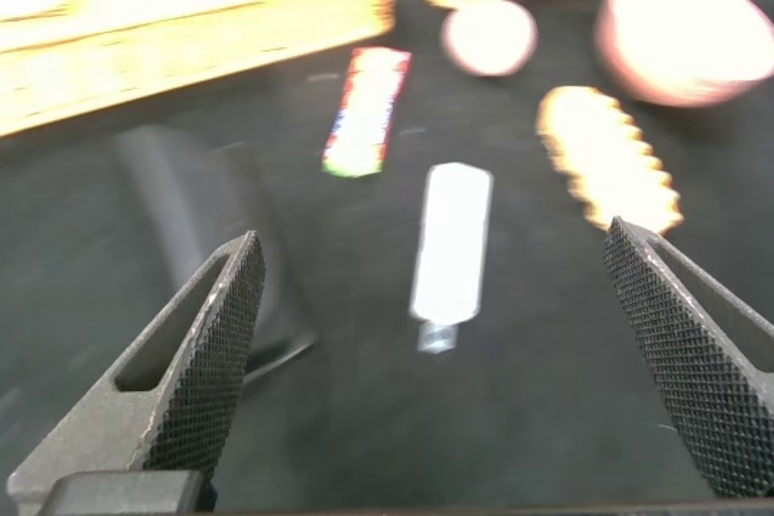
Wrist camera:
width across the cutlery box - 51 millimetres
